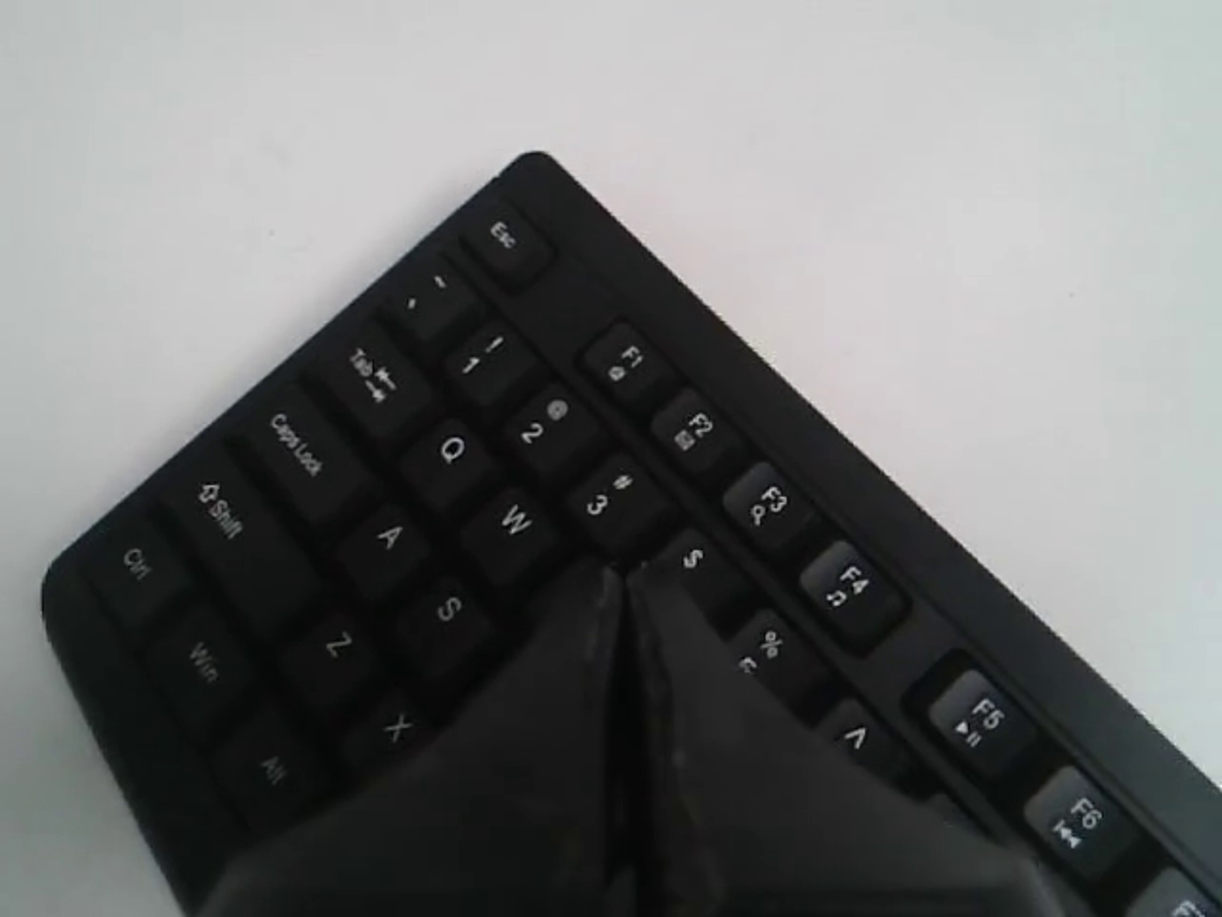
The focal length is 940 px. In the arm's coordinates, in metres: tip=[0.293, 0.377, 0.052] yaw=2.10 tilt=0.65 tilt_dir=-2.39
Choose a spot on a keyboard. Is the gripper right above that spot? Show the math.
Keyboard: pixel (527, 405)
Spot straight below the gripper: (665, 685)
Offset right in the image: about -0.024 m
Offset up in the image: about 0.051 m
Image right, in the arm's axes = (cos(yaw), sin(yaw)) = (cos(2.10), sin(2.10)) = (-0.505, 0.863)
Image up, in the arm's axes = (-sin(yaw), cos(yaw)) = (-0.863, -0.505)
Move = offset right * image right + offset up * image up = -0.024 * (-0.505, 0.863) + 0.051 * (-0.863, -0.505) = (-0.032, -0.046) m
Goal = tip + move = (0.293, 0.377) + (-0.032, -0.046) = (0.261, 0.331) m
Distance to move = sqrt((-0.032)^2 + (-0.046)^2) = 0.056 m
Lined up (within 0.02 m)? 0.056 >= 0.02, so no
